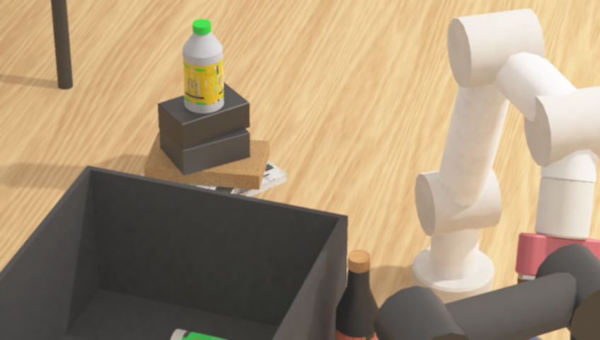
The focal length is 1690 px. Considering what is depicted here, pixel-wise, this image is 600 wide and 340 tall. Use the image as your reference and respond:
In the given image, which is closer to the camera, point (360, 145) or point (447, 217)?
point (447, 217)

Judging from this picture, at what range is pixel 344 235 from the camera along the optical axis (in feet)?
7.77

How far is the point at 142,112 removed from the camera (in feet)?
9.93

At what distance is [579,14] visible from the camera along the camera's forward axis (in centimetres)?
335.2

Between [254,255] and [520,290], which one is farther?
[254,255]

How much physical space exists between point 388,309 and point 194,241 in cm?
75.8

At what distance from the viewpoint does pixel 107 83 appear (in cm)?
311.5

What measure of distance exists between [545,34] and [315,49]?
1.482 ft

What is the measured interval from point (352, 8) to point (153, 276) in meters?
1.02

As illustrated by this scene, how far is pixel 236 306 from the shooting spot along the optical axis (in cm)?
251.3

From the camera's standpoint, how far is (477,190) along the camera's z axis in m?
2.46

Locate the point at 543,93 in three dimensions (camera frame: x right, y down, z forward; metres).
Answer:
(0.320, -0.101, 2.217)

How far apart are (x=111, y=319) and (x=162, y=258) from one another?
0.12 meters

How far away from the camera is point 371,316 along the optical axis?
7.549ft

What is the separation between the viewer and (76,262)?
247.7 cm

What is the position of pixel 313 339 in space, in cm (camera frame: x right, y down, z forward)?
(1.8, 23.1, 230.4)

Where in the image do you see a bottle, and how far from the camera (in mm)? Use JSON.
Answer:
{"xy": [356, 302], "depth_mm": 2289}

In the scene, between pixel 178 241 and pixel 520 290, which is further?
pixel 178 241
